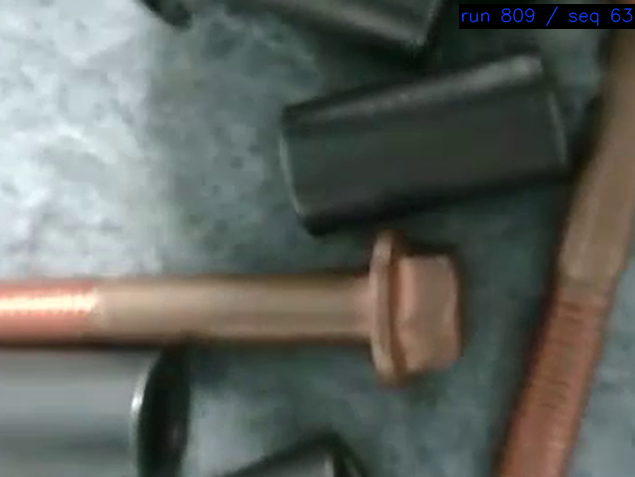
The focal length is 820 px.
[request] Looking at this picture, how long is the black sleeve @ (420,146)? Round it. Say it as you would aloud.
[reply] Three centimetres
